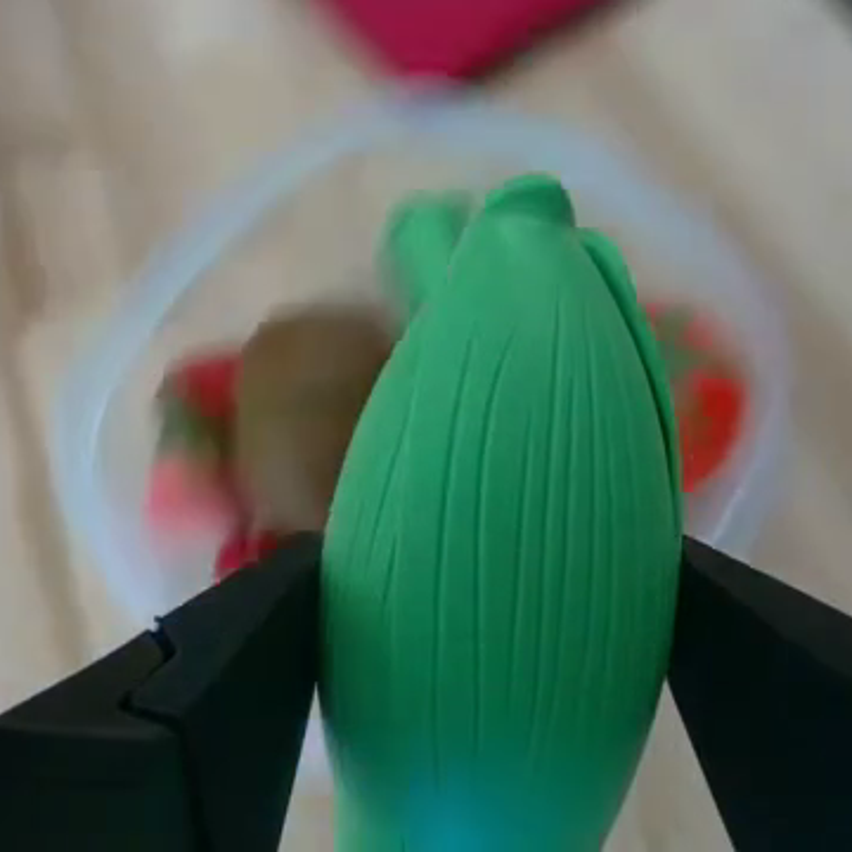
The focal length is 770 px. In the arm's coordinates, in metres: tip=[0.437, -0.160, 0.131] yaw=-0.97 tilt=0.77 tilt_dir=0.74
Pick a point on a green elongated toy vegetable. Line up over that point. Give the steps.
Green elongated toy vegetable: at (507, 510)
Going straight down, the gripper lands at: (487, 567)
Error right in the image: about 0.004 m
Error up in the image: about 0.000 m
Image right, in the arm's axes = (cos(yaw), sin(yaw)) = (cos(-0.97), sin(-0.97)) = (0.565, -0.825)
Image up, in the arm's axes = (-sin(yaw), cos(yaw)) = (0.825, 0.565)
Move = error right * image right + error up * image up = 0.004 * (0.565, -0.825) + 0.000 * (0.825, 0.565) = (0.002, -0.003) m
Goal = tip + move = (0.437, -0.160) + (0.002, -0.003) = (0.439, -0.163) m
Distance to move = sqrt(0.002^2 + (-0.003)^2) = 0.004 m
Lined up to begin with (within 0.02 m)? 0.004 < 0.02, so yes
